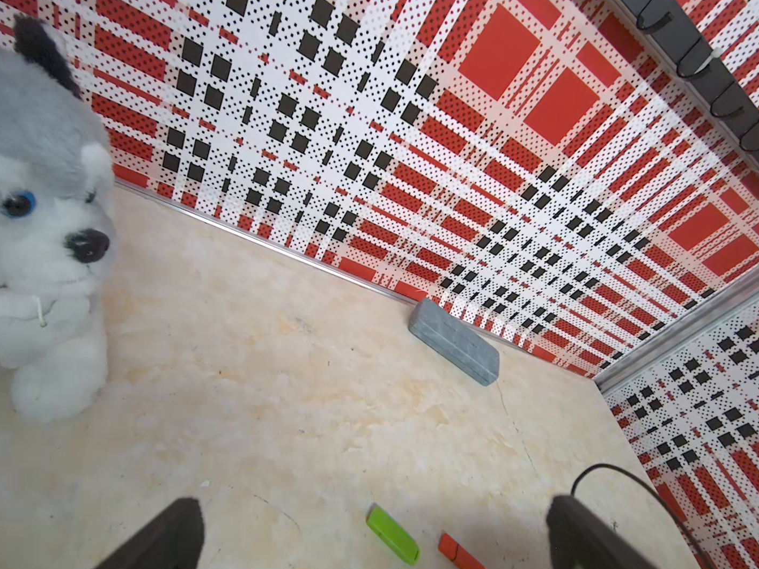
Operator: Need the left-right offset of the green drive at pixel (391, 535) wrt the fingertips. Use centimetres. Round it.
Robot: Right: 2 cm.
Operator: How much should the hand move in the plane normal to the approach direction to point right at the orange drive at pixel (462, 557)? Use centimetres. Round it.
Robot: Right: 9 cm and down: 29 cm.
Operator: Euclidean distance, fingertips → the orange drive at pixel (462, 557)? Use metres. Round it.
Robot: 0.35 m.
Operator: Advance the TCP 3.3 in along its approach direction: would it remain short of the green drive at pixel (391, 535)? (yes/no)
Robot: Yes.
